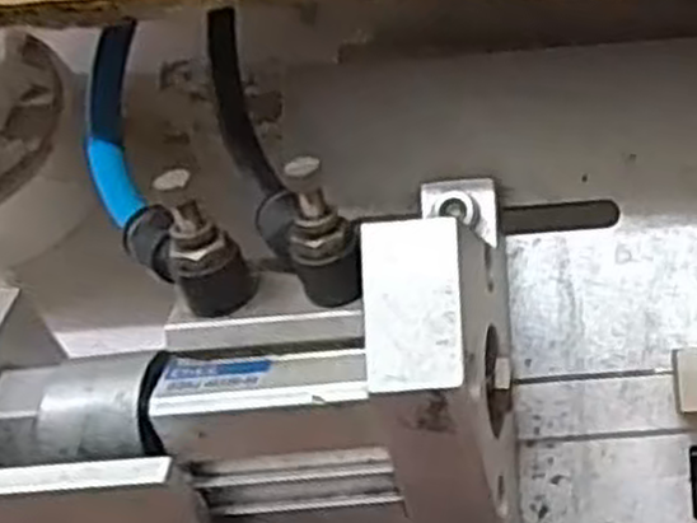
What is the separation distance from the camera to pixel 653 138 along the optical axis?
0.866 ft

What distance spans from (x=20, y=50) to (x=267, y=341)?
0.20m

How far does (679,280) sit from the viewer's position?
257 millimetres

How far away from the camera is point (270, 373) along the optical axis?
224mm

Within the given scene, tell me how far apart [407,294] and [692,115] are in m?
0.11

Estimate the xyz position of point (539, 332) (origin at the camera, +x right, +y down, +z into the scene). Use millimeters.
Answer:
(53, 20, 267)

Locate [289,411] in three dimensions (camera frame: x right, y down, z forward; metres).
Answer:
(-0.010, 0.031, 0.219)

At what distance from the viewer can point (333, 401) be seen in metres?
0.21

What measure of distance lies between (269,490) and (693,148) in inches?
5.50

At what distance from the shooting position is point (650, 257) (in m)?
0.26

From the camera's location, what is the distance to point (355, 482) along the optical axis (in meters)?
0.24

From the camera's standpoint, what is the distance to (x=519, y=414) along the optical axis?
266 millimetres

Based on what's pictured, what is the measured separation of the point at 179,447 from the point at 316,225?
56 millimetres

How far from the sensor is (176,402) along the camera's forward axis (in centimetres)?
22.4

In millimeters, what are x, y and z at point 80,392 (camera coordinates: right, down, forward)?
(-57, 30, 256)

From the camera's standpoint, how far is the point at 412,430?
0.704 feet
